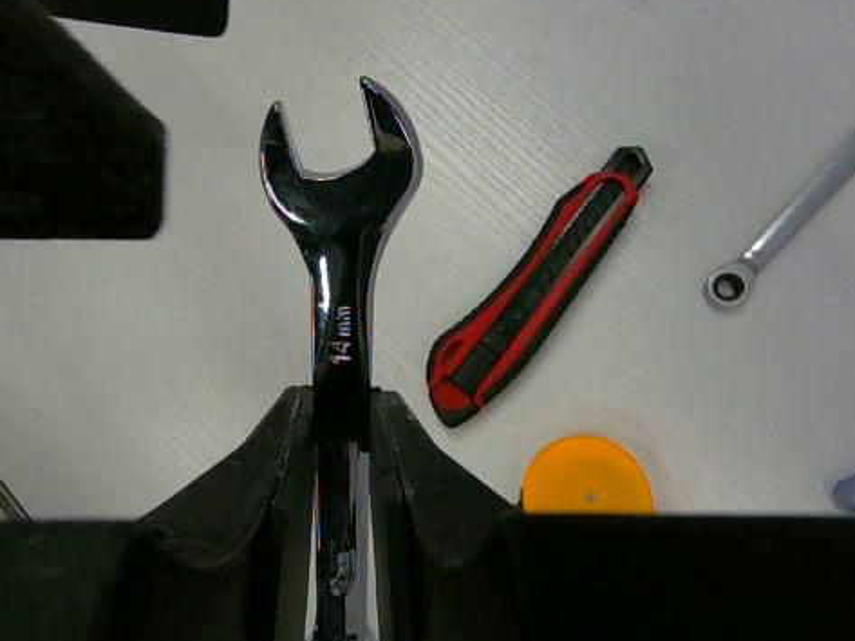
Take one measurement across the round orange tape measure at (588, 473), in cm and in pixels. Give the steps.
Real size ≈ 5.0 cm
Edges: (526, 473), (644, 473)
Size in the image = 644 − 526 = 118 px
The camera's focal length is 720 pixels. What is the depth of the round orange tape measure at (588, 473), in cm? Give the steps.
Depth = focal length × real size / size in the image = 720 × 5.0 / 118 = 30.5 cm
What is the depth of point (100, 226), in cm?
7.5
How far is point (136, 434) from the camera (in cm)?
39.4
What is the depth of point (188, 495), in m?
0.09
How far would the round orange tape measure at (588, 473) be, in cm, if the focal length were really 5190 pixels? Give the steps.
Depth = focal length × real size / size in the image = 5190 × 5.0 / 118 = 219.9 cm
